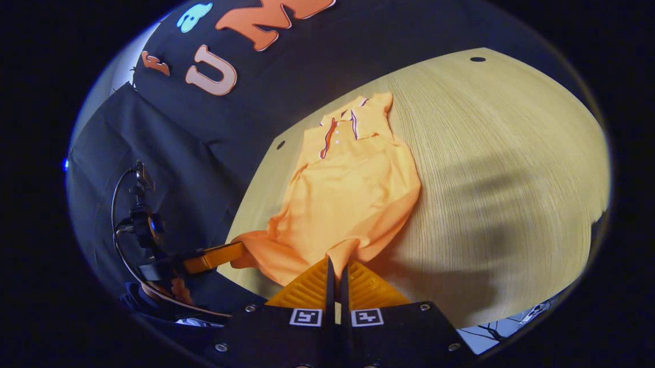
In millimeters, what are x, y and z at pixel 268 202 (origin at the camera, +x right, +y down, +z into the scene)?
(-171, 58, 505)

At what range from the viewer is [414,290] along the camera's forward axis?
14.7 cm

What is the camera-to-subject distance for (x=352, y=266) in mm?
126

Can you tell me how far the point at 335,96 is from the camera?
648 millimetres

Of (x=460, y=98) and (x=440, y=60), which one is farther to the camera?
(x=440, y=60)

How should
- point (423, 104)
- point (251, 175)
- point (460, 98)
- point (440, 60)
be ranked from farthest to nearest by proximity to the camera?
point (251, 175) → point (440, 60) → point (423, 104) → point (460, 98)

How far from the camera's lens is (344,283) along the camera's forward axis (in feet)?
0.335

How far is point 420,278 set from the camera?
0.152 meters

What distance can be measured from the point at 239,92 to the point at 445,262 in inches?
34.76

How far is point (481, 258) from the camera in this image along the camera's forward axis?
117 mm

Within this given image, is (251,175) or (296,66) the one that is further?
(251,175)

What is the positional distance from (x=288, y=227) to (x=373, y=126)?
0.936 ft

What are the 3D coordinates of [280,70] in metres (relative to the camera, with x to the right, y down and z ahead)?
(-0.179, -0.472, 0.536)

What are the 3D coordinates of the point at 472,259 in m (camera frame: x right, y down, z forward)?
(0.144, 0.086, 0.124)

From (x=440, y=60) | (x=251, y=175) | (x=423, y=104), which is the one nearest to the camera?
(x=423, y=104)

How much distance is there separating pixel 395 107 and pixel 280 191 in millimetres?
376

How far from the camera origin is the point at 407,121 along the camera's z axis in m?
0.312

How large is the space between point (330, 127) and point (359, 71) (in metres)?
0.292

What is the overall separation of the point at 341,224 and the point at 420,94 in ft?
1.205

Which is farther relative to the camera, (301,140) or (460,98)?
(301,140)

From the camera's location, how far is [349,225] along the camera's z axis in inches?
9.88

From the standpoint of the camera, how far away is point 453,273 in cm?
13.0

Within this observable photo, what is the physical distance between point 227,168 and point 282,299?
1.106 m
